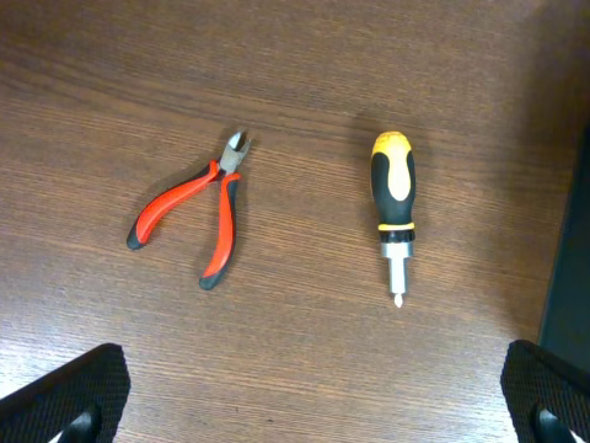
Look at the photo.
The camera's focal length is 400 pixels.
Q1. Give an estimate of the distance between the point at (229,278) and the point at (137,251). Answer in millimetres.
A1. 67

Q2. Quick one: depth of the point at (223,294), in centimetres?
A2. 28.5

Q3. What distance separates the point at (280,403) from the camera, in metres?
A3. 0.280

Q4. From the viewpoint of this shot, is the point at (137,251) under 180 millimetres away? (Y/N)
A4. N

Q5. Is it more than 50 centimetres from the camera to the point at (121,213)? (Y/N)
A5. N

